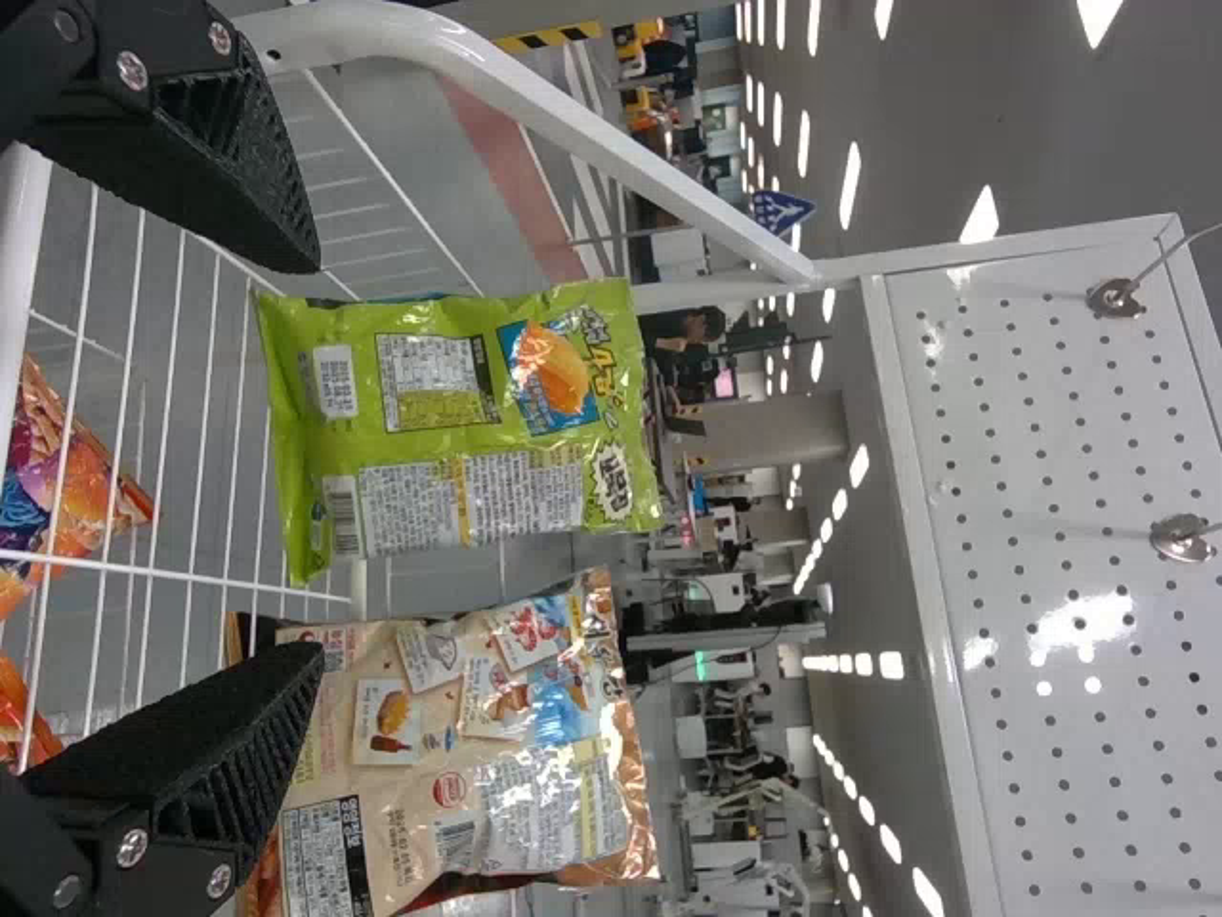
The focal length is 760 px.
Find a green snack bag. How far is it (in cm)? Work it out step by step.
Pixel: (447, 421)
Endpoints: (273, 438), (642, 393)
Size in the image = sqrt((642 - 273)^2 + (438 - 393)^2) = 372 px
Actual size: about 22.0 cm
Depth = focal length * actual size / size in the image = 760 * 22.0 / 372 = 44.9 cm
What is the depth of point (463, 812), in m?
0.353
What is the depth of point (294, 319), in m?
0.408
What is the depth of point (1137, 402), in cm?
42.7
